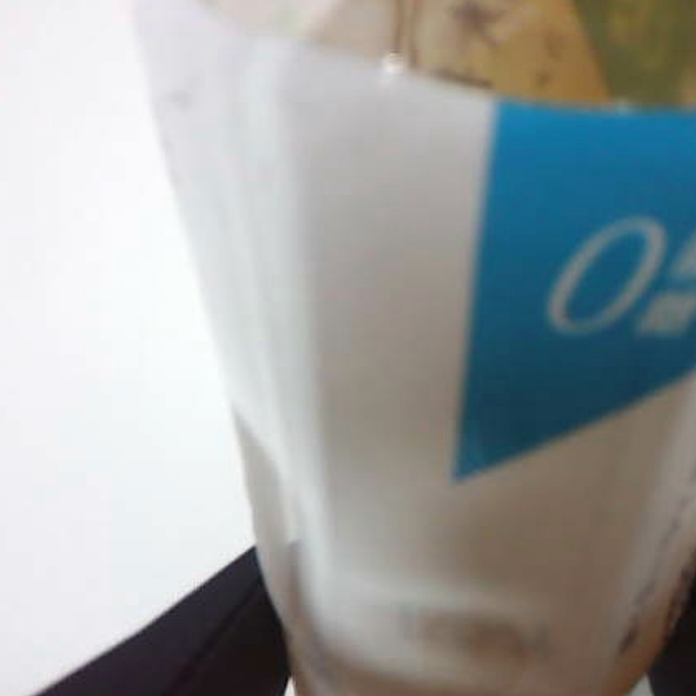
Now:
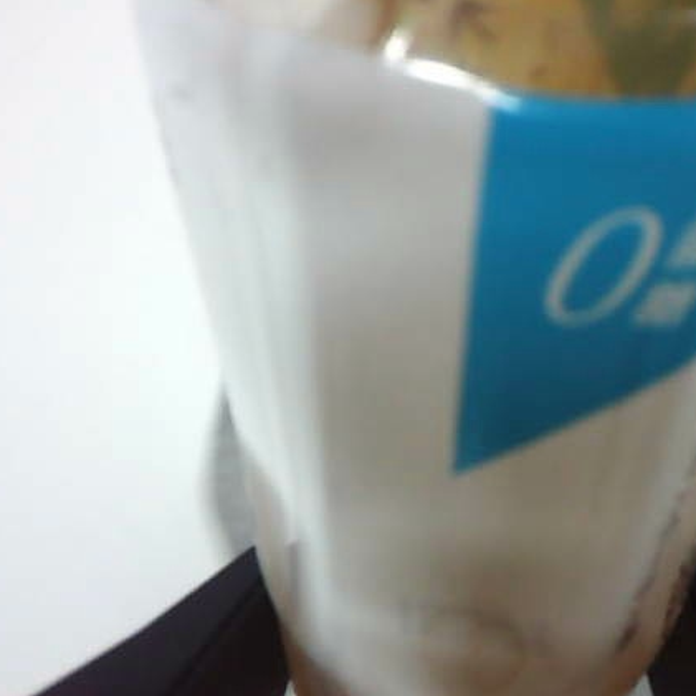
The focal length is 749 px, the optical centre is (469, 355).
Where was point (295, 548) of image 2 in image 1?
moved
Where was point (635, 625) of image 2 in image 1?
on the gripper
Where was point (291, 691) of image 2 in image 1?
moved
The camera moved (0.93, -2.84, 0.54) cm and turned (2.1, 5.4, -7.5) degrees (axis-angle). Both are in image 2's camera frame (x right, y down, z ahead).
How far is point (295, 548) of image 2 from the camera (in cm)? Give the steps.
In image 1: it moved, so can't triangulate
Depth: about 11.5 cm
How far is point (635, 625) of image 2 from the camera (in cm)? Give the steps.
In image 1: it moves with the camera, so can't triangulate
Depth: about 9.5 cm
